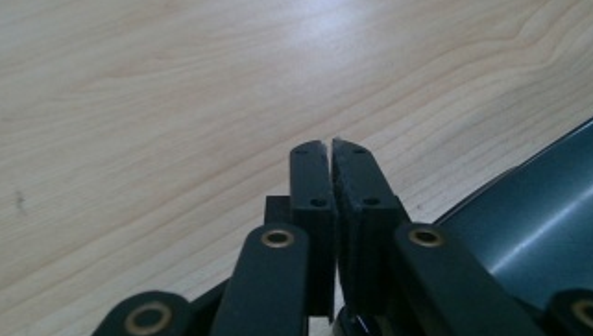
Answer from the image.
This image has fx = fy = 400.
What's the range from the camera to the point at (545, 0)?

Somewhere near 262 mm.

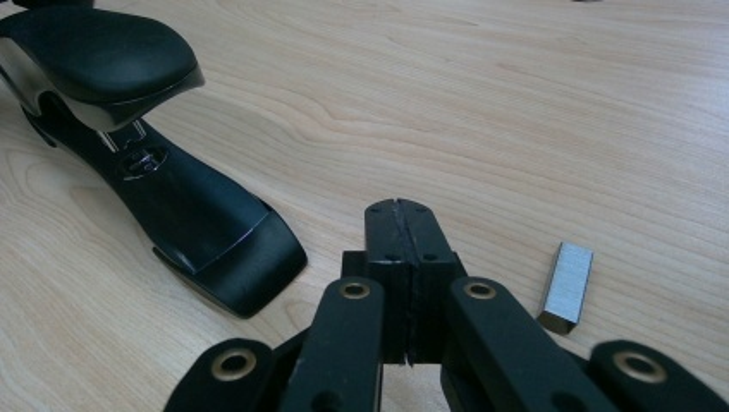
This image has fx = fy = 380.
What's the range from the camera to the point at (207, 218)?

Somewhere near 169 mm.

